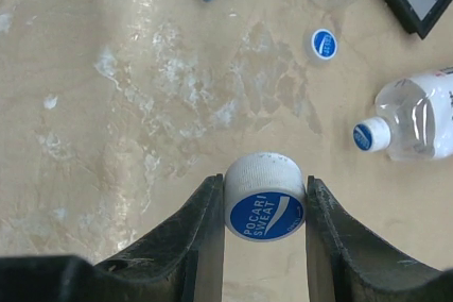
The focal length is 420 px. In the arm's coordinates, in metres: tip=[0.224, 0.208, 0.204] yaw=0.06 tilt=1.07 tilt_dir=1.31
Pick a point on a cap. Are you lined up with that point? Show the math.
Cap: pixel (371, 133)
Where the gripper would land if lowered straight down: (266, 187)
Offset right in the image ≈ 0.183 m
Offset up in the image ≈ 0.043 m
Image right, in the arm's axes = (cos(yaw), sin(yaw)) = (cos(0.06), sin(0.06)) = (0.998, 0.060)
Image up, in the arm's axes = (-sin(yaw), cos(yaw)) = (-0.060, 0.998)
Move = offset right * image right + offset up * image up = 0.183 * (0.998, 0.060) + 0.043 * (-0.060, 0.998) = (0.180, 0.054) m
Goal = tip + move = (0.224, 0.208) + (0.180, 0.054) = (0.404, 0.262) m
Length of the move = sqrt(0.180^2 + 0.054^2) = 0.188 m
Lined up (within 0.02 m)? 0.188 >= 0.02, so no
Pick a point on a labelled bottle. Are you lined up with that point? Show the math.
Labelled bottle: pixel (437, 114)
Where the gripper would land if lowered straight down: (266, 187)
Offset right in the image ≈ 0.241 m
Offset up in the image ≈ 0.062 m
Image right, in the arm's axes = (cos(yaw), sin(yaw)) = (cos(0.06), sin(0.06)) = (0.998, 0.060)
Image up, in the arm's axes = (-sin(yaw), cos(yaw)) = (-0.060, 0.998)
Move = offset right * image right + offset up * image up = 0.241 * (0.998, 0.060) + 0.062 * (-0.060, 0.998) = (0.237, 0.076) m
Goal = tip + move = (0.224, 0.208) + (0.237, 0.076) = (0.461, 0.284) m
Length of the move = sqrt(0.237^2 + 0.076^2) = 0.249 m
Lined up (within 0.02 m)? 0.249 >= 0.02, so no
